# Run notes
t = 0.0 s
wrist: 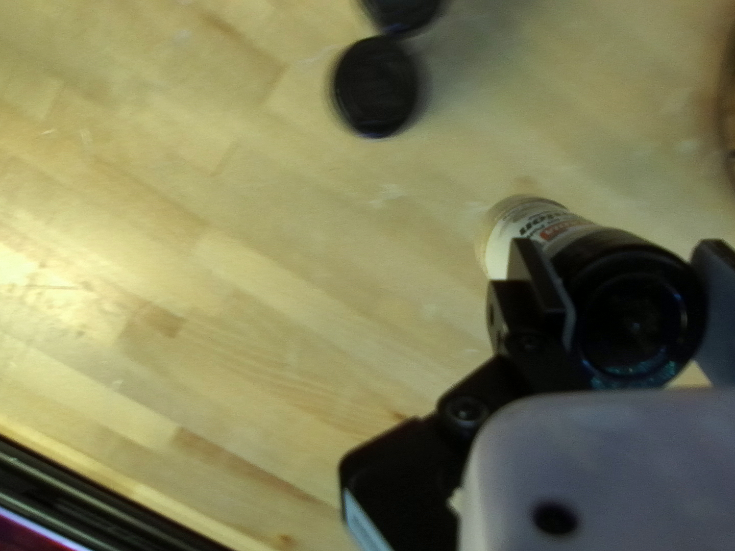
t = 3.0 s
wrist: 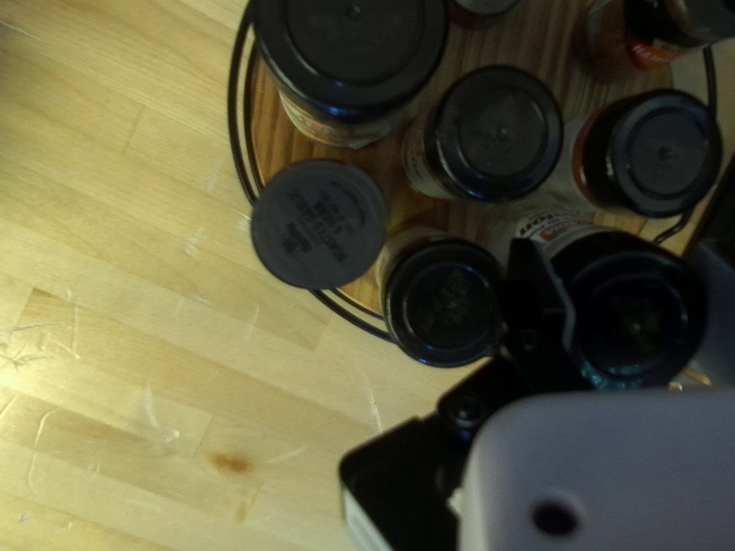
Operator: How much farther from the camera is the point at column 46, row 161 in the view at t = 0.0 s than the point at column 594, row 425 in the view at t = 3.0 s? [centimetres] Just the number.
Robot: 28.7
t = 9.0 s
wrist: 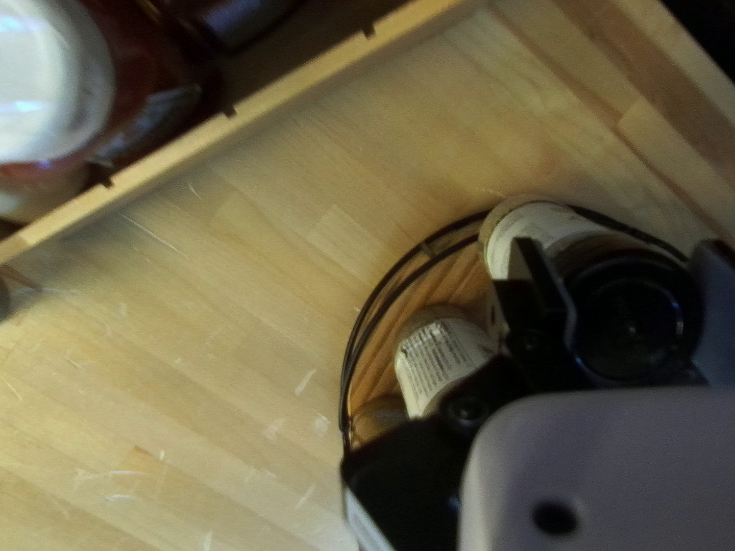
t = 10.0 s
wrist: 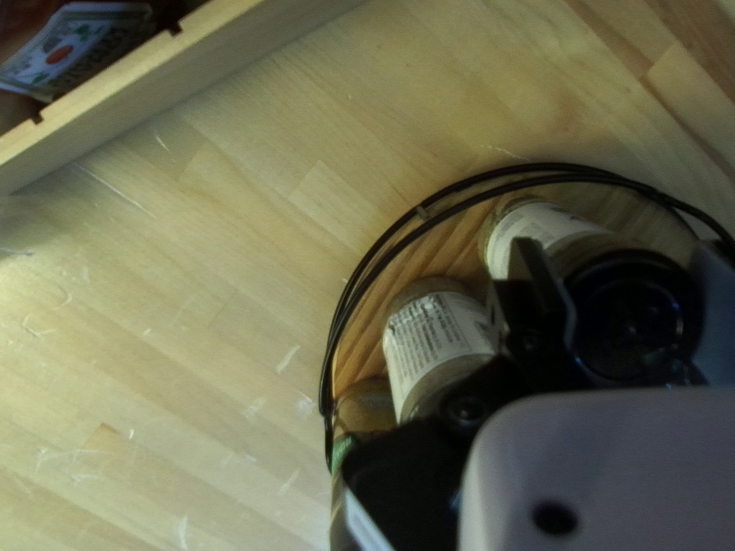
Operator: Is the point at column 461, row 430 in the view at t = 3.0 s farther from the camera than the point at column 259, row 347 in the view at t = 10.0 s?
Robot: Nope
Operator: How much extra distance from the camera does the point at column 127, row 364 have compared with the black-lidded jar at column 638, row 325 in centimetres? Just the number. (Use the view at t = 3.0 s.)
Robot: 19.0
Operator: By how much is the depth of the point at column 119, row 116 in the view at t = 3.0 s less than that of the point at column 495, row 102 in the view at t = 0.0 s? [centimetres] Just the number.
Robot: 5.7
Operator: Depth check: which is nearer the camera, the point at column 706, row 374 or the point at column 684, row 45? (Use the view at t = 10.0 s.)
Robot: point at column 706, row 374
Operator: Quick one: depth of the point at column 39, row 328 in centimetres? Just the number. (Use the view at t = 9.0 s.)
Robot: 32.4
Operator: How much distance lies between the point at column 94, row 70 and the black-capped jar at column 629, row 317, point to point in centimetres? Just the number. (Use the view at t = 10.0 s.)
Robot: 20.9
